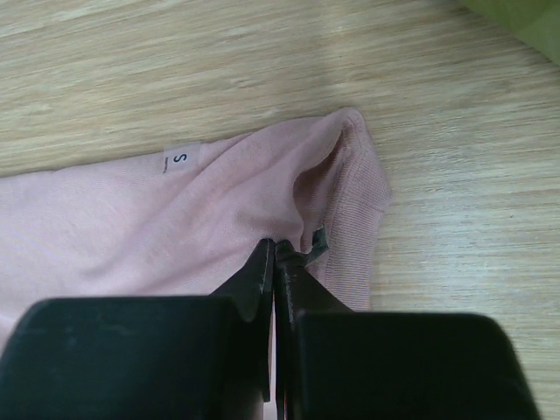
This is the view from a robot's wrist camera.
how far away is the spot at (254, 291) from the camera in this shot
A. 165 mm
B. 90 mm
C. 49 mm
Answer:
B
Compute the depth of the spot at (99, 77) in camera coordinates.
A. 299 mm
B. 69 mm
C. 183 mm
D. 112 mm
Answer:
C
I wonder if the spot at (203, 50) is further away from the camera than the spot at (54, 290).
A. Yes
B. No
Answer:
B
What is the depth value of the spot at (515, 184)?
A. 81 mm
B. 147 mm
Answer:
B
